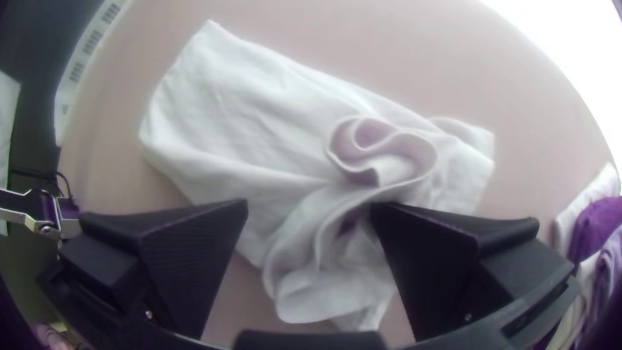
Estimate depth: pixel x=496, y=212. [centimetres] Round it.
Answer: ~15 centimetres
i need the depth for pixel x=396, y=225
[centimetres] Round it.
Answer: ~8 centimetres
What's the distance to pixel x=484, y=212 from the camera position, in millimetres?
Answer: ~148 millimetres
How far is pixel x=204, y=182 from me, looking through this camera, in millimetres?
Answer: ~141 millimetres
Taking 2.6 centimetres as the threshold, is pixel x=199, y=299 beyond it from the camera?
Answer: yes
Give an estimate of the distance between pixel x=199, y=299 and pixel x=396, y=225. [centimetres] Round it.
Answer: ~8 centimetres
